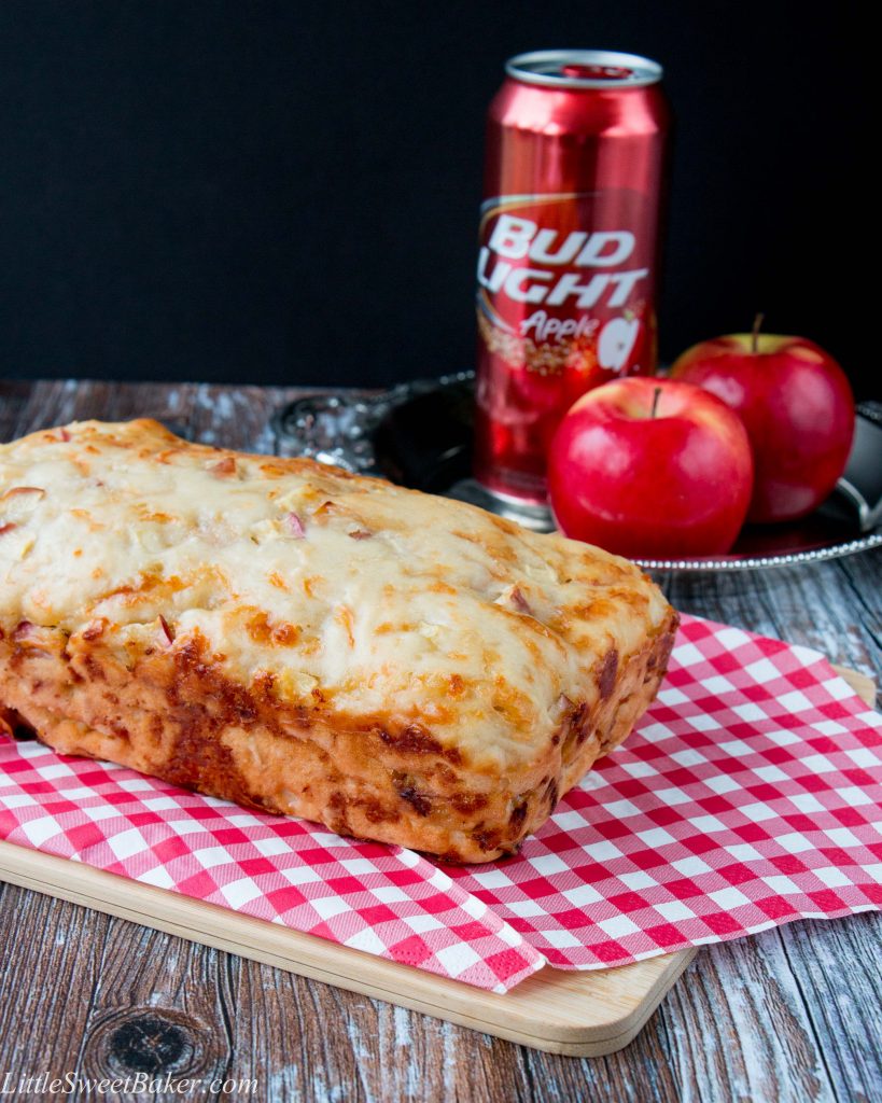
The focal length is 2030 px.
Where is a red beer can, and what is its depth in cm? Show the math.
Location: (564, 248)
Endpoints: (515, 503), (598, 50)
Size in pixels = √((598 − 515)² + (503 − 50)²) = 461 px
Actual size ≈ 16.0 cm
Distance from the camera = focal length × actual size / size in pixels = 2030 × 16.0 / 461 = 70.5 cm
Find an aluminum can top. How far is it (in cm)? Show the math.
Location: (584, 70)
Endpoints: (505, 66), (661, 72)
Size in pixels = √((661 − 505)² + (72 − 66)²) = 156 px
Actual size ≈ 5.4 cm
Distance from the camera = focal length × actual size / size in pixels = 2030 × 5.4 / 156 = 70.3 cm
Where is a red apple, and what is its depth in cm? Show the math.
Location: (780, 414)
Endpoints: (738, 334), (824, 498)
Size in pixels = √((824 − 738)² + (498 − 334)²) = 185 px
Actual size ≈ 6.5 cm
Distance from the camera = focal length × actual size / size in pixels = 2030 × 6.5 / 185 = 71.3 cm
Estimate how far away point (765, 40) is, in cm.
82.1
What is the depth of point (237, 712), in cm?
53.9
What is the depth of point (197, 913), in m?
0.51
